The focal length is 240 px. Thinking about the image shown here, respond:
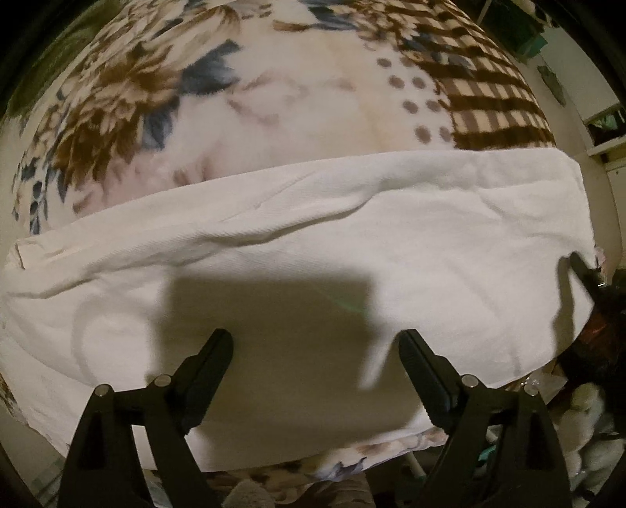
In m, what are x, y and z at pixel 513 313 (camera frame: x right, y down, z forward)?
(0.137, 0.035, 0.120)

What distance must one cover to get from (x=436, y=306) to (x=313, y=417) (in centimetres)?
9.3

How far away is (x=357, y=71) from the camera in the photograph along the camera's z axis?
0.395 feet

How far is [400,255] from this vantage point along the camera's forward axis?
0.12 m

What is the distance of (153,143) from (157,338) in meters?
0.12

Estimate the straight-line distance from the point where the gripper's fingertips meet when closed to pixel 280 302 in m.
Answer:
0.03

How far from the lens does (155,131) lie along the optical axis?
117 mm

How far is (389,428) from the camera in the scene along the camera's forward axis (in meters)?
0.12

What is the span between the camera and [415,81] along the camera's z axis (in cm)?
12.1

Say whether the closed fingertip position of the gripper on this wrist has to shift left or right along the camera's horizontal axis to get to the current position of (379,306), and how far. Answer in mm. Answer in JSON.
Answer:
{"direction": "right", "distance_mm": 33}

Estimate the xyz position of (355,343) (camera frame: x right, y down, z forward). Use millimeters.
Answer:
(22, 42, 119)

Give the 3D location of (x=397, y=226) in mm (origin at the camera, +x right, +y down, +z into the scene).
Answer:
(42, -18, 114)

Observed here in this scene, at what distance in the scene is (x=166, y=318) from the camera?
4.45 inches

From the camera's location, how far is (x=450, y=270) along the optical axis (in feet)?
0.39

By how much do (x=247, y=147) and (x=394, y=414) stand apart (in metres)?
0.18

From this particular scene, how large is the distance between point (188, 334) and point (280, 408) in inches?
2.59

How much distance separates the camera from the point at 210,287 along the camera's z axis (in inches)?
4.42

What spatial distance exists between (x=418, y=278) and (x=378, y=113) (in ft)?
0.33

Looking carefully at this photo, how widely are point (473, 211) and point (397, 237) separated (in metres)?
0.05

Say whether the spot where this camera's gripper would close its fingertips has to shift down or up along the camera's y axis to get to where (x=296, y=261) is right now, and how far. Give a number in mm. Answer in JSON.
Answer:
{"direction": "up", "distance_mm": 35}

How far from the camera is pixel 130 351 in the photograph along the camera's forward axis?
0.11 metres

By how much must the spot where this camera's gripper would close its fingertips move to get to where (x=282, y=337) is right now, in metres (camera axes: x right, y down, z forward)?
(-0.016, 0.003, -0.013)
